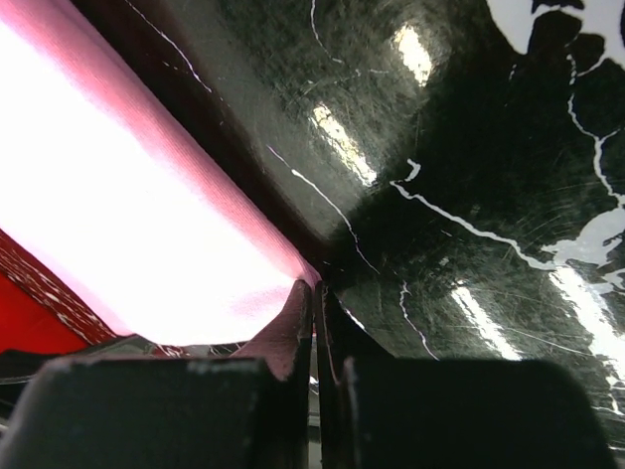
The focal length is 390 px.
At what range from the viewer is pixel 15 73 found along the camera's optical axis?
13.5 cm

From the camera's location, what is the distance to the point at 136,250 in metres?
0.202

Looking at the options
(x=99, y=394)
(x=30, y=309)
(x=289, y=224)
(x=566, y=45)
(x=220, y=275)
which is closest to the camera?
(x=99, y=394)

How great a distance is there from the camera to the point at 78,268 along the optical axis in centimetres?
26.9

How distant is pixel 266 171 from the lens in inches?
4.91

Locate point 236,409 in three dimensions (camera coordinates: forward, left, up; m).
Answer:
(0.032, 0.006, -0.015)

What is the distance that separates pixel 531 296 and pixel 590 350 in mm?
24

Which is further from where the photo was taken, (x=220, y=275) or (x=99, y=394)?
(x=220, y=275)

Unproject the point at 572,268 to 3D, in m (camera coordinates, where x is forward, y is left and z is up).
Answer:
(0.092, -0.063, -0.008)

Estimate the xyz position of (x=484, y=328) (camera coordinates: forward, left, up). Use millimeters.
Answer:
(121, -54, -30)

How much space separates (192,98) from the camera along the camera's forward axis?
0.120 meters

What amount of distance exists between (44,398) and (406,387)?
3.1cm

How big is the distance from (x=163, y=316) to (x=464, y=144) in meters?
0.229

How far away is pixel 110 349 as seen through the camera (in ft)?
0.969

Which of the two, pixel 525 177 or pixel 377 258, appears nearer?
pixel 525 177

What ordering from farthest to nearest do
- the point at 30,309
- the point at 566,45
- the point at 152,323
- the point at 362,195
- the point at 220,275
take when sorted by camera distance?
the point at 30,309 → the point at 152,323 → the point at 220,275 → the point at 362,195 → the point at 566,45

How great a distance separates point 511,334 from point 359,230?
5.7 centimetres

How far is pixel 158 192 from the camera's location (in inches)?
5.89

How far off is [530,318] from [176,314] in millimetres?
199

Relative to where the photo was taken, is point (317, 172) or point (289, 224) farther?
point (289, 224)

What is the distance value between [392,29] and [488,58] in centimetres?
2.0

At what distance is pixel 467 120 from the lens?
8.3 cm

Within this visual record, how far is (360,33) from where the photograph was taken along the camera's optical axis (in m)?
0.082
